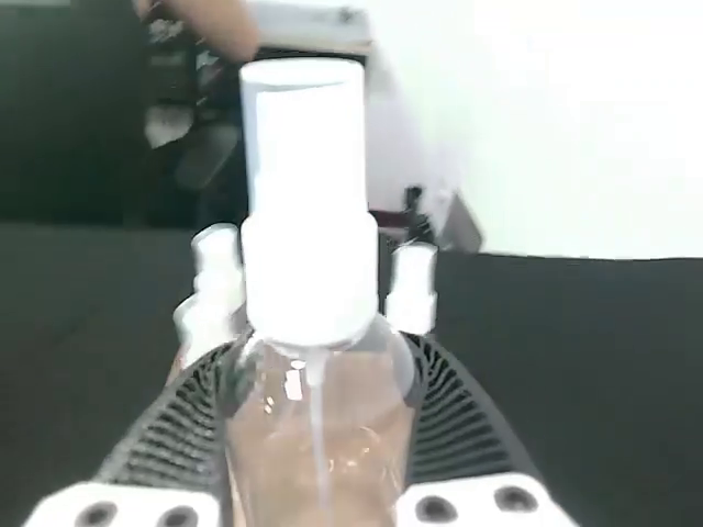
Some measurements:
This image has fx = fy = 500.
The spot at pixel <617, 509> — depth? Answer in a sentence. The scene depth at the spot at pixel <617, 509> is 11.4 in.
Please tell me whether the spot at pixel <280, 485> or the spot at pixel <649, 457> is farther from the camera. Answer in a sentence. Ranking the spot at pixel <280, 485> and the spot at pixel <649, 457> by depth, the farther comes out as the spot at pixel <649, 457>.
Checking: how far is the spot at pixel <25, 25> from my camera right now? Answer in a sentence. Measured from the camera, the spot at pixel <25, 25> is 24.0 in away.
